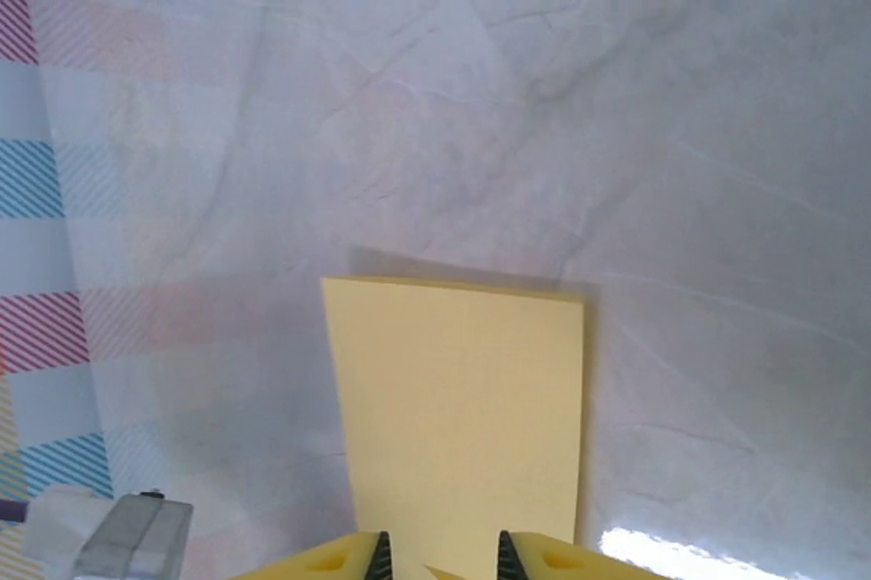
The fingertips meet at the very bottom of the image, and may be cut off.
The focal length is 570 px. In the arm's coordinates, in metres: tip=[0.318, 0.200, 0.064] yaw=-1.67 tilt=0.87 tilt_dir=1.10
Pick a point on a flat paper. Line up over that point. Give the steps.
Flat paper: pixel (457, 403)
Where the gripper would land: (627, 466)
Error right in the picture: about -0.057 m
Error up in the picture: about 0.003 m
Picture right, in the arm's axes = (cos(yaw), sin(yaw)) = (cos(-1.67), sin(-1.67)) = (-0.099, -0.995)
Picture up, in the arm's axes = (-sin(yaw), cos(yaw)) = (0.995, -0.099)
Move = error right * picture right + error up * picture up = -0.057 * (-0.099, -0.995) + 0.003 * (0.995, -0.099) = (0.009, 0.056) m
Target = tip + move = (0.318, 0.200) + (0.009, 0.056) = (0.327, 0.256) m
Length of the move = sqrt(0.009^2 + 0.056^2) = 0.057 m
Lined up to begin with (within 0.02 m)? 0.057 >= 0.02, so no
